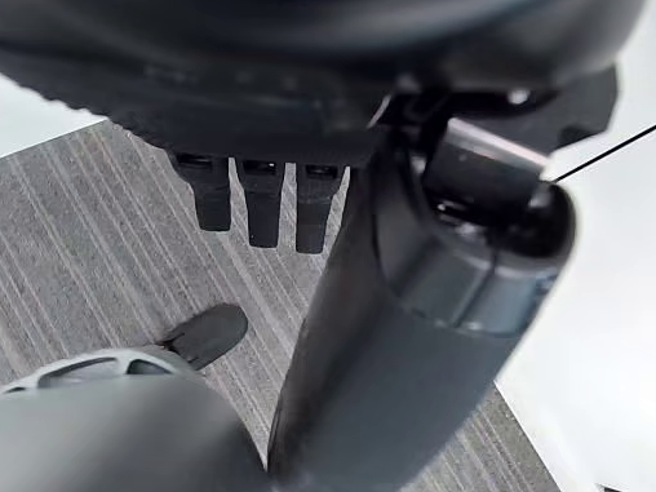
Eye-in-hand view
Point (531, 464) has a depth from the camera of 0.638 m.
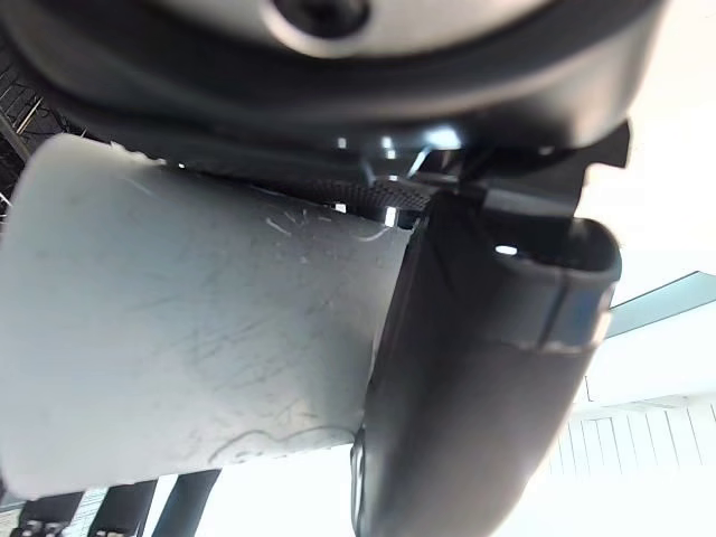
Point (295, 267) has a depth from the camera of 0.085 m.
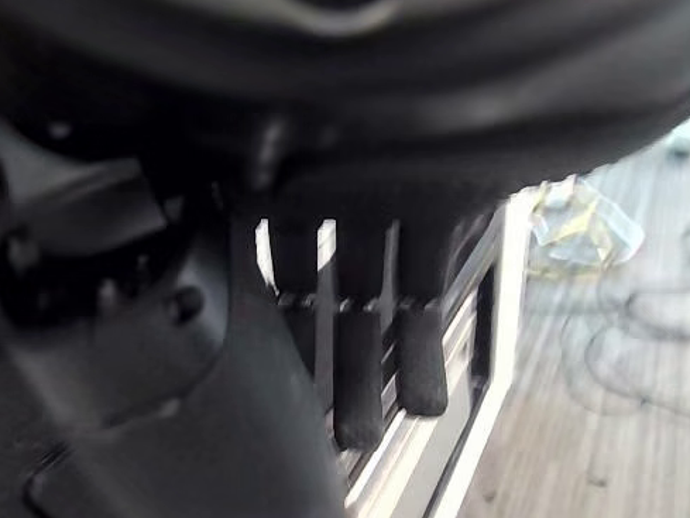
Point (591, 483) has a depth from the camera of 0.657 m.
